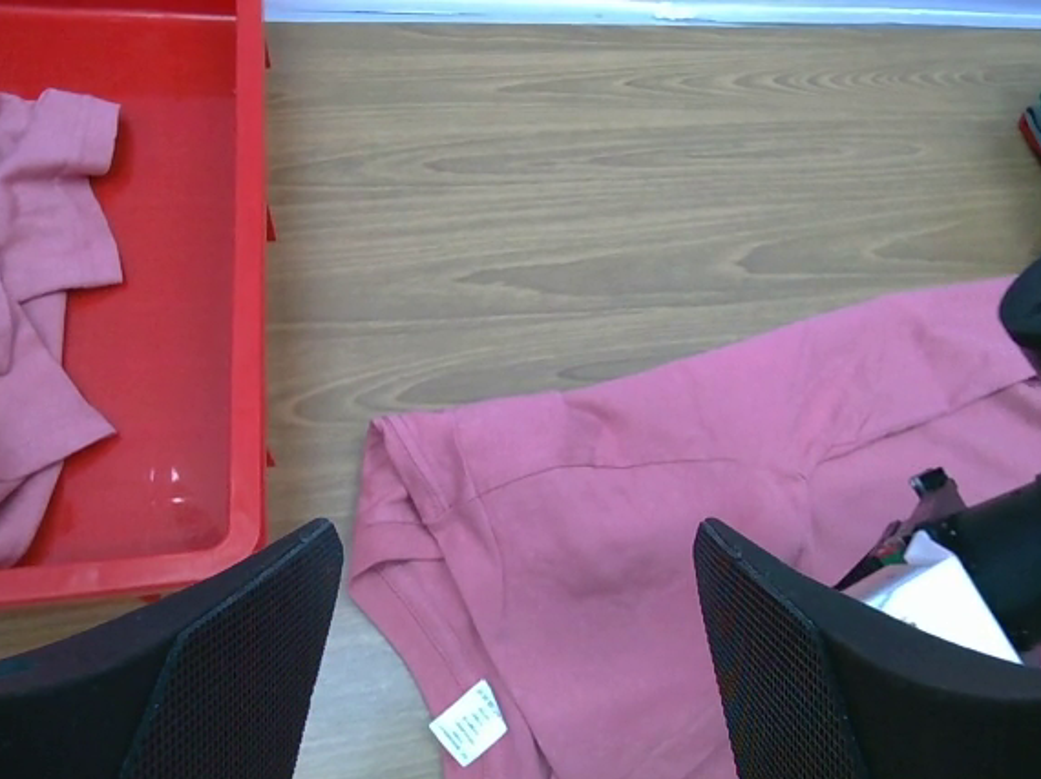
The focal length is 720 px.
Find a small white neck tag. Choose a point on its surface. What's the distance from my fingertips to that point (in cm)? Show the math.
Where the fingertips would meet: pixel (512, 536), depth ≈ 14.9 cm
Small white neck tag: pixel (472, 725), depth ≈ 33.6 cm
Forward = object depth − fingertip depth = 33.6 − 14.9 = 18.7 cm
Right of the fingertips ≈ -2.7 cm
Down from the fingertips ≈ 11.3 cm
Total distance = √(forward² + right² + down²) = √(18.7² + (-2.7)² + 11.3²) = 22.0 cm
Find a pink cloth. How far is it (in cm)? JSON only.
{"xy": [33, 238], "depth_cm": 38.7}
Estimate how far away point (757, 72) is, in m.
0.566
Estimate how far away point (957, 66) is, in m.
0.612
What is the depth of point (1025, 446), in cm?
45.9
